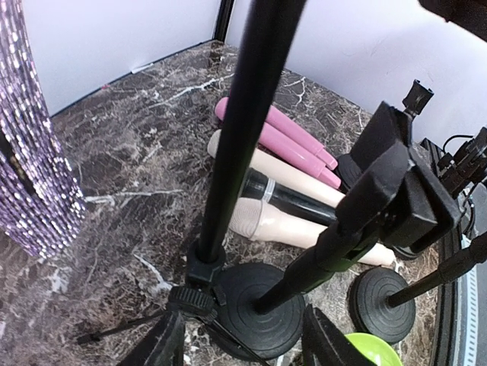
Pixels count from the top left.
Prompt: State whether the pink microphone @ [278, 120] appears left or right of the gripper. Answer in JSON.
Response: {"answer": "right"}

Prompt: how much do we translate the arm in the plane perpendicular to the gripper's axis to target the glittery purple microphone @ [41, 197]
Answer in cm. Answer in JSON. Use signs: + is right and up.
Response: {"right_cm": -17.6, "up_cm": 0.1}

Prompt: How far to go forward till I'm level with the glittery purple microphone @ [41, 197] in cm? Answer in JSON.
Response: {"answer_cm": 10.1}

